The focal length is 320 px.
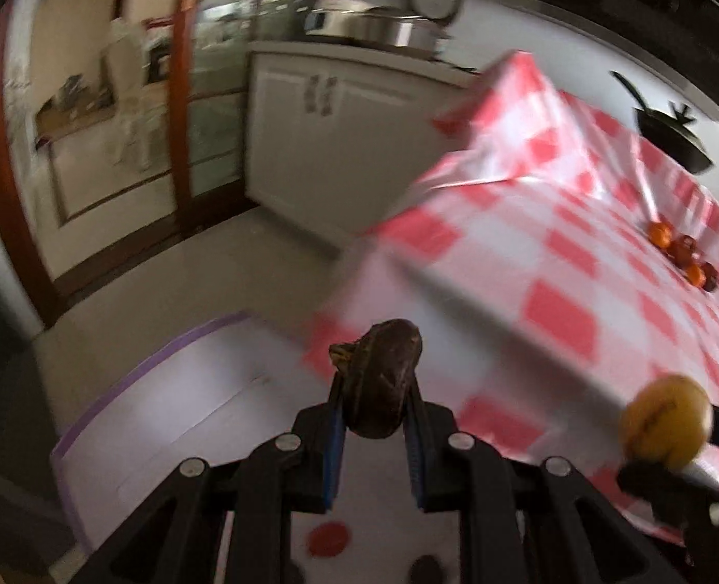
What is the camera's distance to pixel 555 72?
2.641 feet

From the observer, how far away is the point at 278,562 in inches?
1.62

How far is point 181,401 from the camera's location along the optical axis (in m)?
0.26

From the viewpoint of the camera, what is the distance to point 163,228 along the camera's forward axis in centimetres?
125.9

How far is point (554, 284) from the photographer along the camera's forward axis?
193mm

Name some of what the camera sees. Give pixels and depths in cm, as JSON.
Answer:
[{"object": "dark fruit", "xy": [382, 377], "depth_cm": 9.6}]

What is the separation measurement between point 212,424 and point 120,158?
2.35 metres

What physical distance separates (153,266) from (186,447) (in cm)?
109.6

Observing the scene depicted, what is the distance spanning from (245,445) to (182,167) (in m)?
1.26

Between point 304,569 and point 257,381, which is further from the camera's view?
point 257,381

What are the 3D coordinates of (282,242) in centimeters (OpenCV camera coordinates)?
(-33.1, -21.3, 132.6)

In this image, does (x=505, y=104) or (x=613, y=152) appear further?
(x=613, y=152)

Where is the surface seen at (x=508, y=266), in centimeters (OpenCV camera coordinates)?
(9.9, -1.8, 19.6)

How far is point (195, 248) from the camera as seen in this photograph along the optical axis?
1.22 meters

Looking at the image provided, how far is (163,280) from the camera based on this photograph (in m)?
1.06

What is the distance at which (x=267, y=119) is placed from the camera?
105.1 cm

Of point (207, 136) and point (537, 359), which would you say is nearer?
point (537, 359)

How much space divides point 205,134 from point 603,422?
1498 millimetres
